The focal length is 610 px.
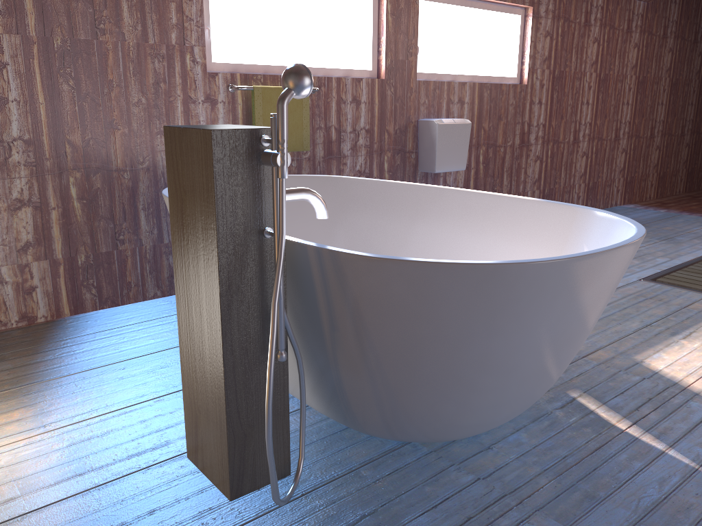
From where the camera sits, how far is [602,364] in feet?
8.01

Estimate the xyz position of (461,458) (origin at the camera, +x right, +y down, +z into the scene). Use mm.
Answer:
(326, 576, 1790)

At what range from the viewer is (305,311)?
172cm

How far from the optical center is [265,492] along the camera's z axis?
64.2 inches

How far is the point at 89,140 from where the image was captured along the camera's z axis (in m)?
2.88

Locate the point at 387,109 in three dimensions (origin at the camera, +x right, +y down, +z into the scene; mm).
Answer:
(242, -1016, 4011)

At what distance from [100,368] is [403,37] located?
110 inches

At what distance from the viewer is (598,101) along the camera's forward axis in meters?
5.62

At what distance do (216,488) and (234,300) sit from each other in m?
0.55

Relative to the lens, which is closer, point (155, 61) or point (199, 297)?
point (199, 297)

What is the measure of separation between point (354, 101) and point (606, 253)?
257 centimetres

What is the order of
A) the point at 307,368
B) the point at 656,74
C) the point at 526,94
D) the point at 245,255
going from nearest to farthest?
the point at 245,255 < the point at 307,368 < the point at 526,94 < the point at 656,74

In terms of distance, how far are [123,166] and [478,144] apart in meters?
2.72

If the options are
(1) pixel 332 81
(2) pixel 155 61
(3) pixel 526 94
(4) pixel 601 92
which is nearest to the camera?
(2) pixel 155 61

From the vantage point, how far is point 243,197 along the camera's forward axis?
144cm

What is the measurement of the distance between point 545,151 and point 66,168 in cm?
388

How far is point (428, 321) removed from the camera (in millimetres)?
1506

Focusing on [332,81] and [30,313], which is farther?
[332,81]

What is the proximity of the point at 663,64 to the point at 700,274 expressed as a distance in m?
3.52

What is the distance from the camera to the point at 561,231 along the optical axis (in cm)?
225

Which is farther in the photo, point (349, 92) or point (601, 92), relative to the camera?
point (601, 92)

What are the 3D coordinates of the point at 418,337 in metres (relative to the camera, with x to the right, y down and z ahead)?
(0.17, 0.19, 1.54)

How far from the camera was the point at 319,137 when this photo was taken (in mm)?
3710
